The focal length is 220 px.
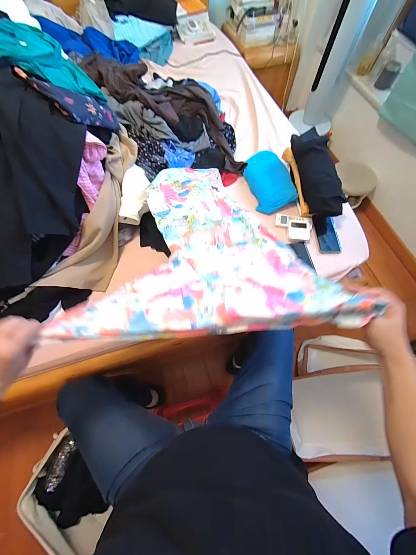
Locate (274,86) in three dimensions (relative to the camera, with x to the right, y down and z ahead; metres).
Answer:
(0.463, -1.332, 1.519)

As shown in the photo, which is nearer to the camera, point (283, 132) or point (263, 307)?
point (263, 307)

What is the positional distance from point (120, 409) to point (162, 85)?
122.8 centimetres

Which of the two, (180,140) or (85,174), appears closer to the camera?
(85,174)

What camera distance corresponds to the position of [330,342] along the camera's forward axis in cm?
104.3

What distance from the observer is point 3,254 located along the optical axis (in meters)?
0.547

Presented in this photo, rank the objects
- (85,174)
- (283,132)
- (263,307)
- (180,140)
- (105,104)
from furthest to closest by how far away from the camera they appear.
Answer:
(283,132), (180,140), (105,104), (85,174), (263,307)

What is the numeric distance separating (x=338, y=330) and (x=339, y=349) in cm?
8.9

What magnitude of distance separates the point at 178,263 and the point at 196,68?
1.401 m

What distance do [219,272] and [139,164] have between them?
53.4 cm

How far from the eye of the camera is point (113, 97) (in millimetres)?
799

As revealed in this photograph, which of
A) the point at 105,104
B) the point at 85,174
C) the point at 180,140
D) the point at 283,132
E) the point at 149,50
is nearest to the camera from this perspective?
the point at 85,174

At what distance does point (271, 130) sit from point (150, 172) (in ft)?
2.110

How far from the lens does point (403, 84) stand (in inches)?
40.72

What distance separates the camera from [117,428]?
22.01 inches

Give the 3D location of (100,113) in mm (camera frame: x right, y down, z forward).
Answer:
(-323, -493, 654)

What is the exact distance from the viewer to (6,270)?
0.565 m

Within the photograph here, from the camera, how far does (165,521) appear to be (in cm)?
26.1

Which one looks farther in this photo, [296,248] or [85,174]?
[296,248]

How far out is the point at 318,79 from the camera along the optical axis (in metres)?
1.251

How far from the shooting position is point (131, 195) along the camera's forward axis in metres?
0.750

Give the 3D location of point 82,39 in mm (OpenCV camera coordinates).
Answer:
(-592, -1123, 1028)

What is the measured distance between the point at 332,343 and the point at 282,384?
59.1cm
